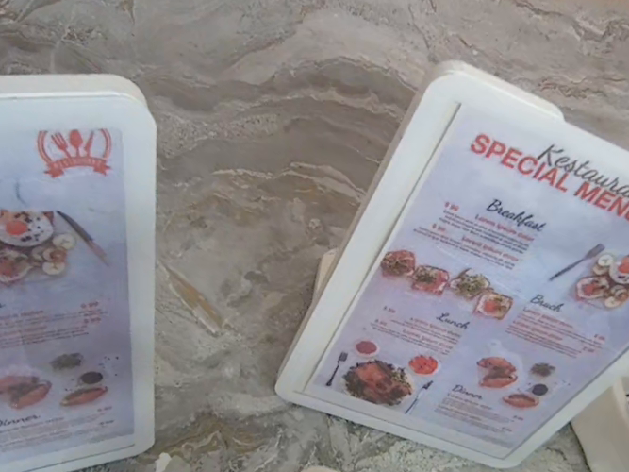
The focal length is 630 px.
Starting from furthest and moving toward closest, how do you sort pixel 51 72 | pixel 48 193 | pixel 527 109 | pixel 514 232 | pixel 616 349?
pixel 51 72, pixel 616 349, pixel 514 232, pixel 527 109, pixel 48 193

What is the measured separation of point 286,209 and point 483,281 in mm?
176

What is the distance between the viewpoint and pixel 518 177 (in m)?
0.258

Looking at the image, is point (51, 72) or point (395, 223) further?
point (51, 72)

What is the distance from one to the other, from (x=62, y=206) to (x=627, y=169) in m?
0.209

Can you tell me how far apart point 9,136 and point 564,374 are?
0.278 m

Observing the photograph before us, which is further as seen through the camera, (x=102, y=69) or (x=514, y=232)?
(x=102, y=69)

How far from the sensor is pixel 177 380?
0.368 m

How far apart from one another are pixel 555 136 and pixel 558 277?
7.1cm

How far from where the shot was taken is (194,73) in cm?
46.4

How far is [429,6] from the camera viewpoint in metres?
0.564

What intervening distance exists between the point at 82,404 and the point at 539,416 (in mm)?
246

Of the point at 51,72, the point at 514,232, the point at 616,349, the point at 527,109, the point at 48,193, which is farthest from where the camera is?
the point at 51,72

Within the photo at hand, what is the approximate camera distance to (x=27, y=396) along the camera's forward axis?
274mm

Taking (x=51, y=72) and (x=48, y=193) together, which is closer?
(x=48, y=193)

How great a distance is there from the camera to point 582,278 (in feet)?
0.938

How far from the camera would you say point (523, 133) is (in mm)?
246

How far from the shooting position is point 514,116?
0.794 feet

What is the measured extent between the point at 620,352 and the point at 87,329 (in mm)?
254

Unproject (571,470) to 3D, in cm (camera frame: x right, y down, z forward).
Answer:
(17.6, 15.0, 41.1)

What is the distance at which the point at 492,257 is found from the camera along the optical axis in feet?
0.939

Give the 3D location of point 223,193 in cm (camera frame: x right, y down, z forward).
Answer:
(-5.9, -2.4, 42.9)

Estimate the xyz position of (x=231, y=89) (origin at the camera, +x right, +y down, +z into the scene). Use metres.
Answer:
(-0.058, -0.096, 0.468)
